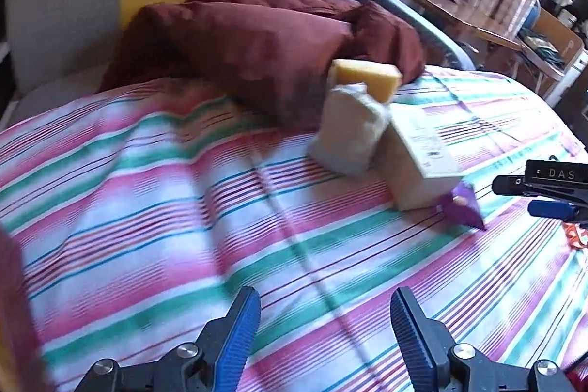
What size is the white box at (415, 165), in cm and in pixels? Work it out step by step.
Physical size: about 8.4 cm
Edge pixels: (390, 122), (436, 201)
Size in the image = sqrt((436 - 390)^2 + (201 - 122)^2) = 91 px
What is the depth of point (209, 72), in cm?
26.4
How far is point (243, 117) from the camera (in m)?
0.275
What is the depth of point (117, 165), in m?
0.211
